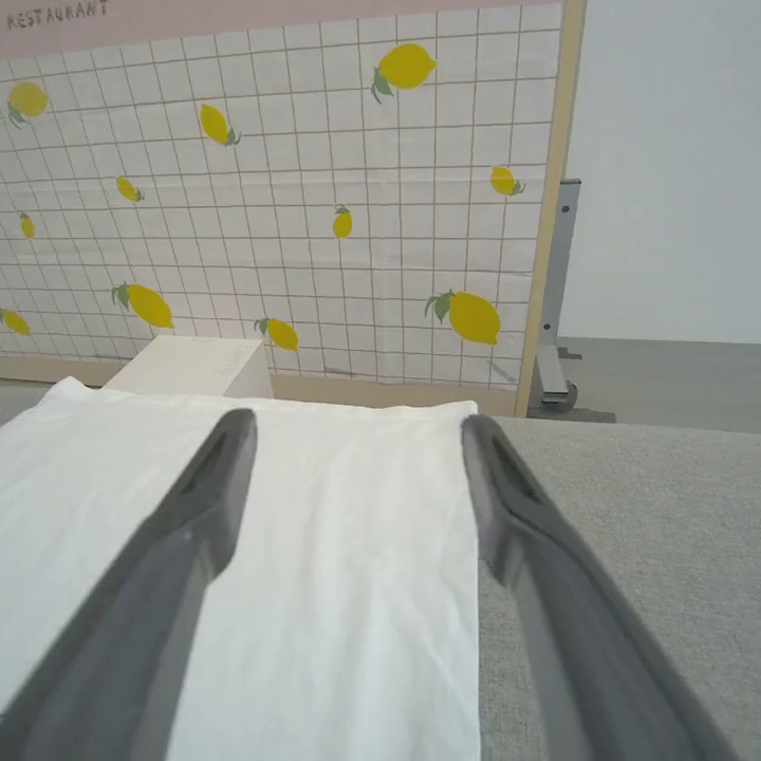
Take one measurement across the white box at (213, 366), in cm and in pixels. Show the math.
True span ≈ 25.1 cm
Opposite edges: (129, 362), (267, 369)
Span in the image = √((267 - 129)² + (369 - 362)²) = 138 px
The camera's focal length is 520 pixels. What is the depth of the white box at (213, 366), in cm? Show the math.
Depth = focal length × true span / span in the image = 520 × 25.1 / 138 = 94.6 cm
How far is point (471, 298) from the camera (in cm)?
82.4
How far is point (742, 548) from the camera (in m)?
0.27
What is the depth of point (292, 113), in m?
0.74
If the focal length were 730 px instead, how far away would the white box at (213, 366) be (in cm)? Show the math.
Depth = focal length × true span / span in the image = 730 × 25.1 / 138 = 132.8 cm
